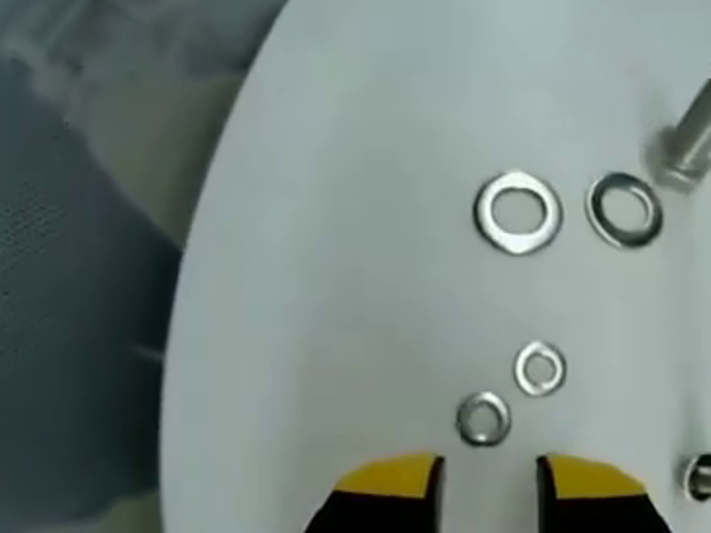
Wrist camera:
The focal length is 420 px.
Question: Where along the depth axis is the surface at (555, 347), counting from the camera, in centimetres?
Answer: 13.1

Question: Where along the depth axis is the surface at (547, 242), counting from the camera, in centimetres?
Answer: 14.4

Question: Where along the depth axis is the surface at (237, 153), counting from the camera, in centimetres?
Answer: 19.9

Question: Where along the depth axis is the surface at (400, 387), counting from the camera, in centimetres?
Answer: 14.1

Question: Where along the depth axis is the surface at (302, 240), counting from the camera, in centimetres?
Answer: 17.1

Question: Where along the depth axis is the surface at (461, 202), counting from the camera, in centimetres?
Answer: 15.9

